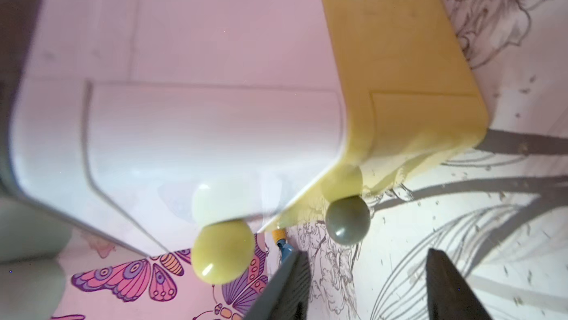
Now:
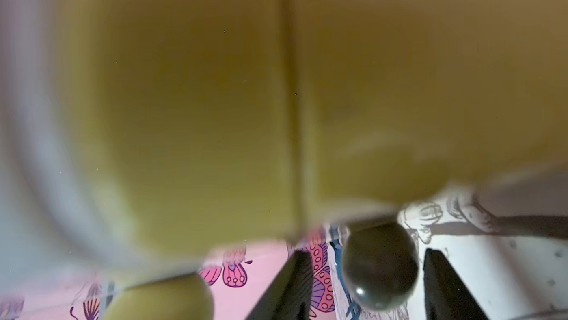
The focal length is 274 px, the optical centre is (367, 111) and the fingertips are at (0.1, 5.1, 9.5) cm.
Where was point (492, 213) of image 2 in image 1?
[410, 189]
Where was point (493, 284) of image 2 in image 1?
[409, 229]
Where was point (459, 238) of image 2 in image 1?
[391, 208]
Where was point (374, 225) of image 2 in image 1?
[349, 195]
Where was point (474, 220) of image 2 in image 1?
[400, 196]
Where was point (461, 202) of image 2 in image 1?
[394, 186]
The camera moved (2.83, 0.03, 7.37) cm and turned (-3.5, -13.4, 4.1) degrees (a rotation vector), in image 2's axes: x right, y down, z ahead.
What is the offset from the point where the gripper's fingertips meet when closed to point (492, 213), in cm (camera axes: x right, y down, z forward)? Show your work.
Same point in image 1: (410, 189)
Lens distortion: small
With the camera's turn undone = (410, 189) rotated by (3.5, 13.4, -4.1) degrees = (484, 170)
Shift in y = 170 - 213 = -43 px
Pixels from centre = 170 - 111 = 59 px
Depth = (focal length · move down - pixels from centre · move ahead) / shift = (274 · 0.03 - 59 · 7.37) / (-43) = (8.22 - 434.83) / (-43) = -426.61 / (-43) = 9.9 cm
Right of the camera ≈ 4.5 cm
Down from the camera ≈ 3.5 cm
From the fingertips = (right, down, depth) - fingertips = (4.5, 3.5, 9.9) - (0.1, 5.1, 9.5) = (4.4, -1.6, 0.4) cm
Between the fingers? maybe
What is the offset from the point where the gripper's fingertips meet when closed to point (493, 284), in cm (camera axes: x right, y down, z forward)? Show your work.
Same point in image 1: (409, 229)
Lens distortion: small
With the camera's turn undone = (409, 229) rotated by (3.5, 13.4, -4.1) degrees = (485, 211)
Shift in y = 211 - 284 = -73 px
Pixels from centre = 211 - 111 = 100 px
Depth = (focal length · move down - pixels from centre · move ahead) / shift = (274 · 0.03 - 100 · 7.37) / (-73) = (8.22 - 737) / (-73) = -728.78 / (-73) = 10.0 cm
Right of the camera ≈ 4.6 cm
Down from the camera ≈ 5.9 cm
From the fingertips = (right, down, depth) - fingertips = (4.6, 5.9, 10.0) - (0.1, 5.1, 9.5) = (4.5, 0.8, 0.5) cm
Between the fingers? maybe
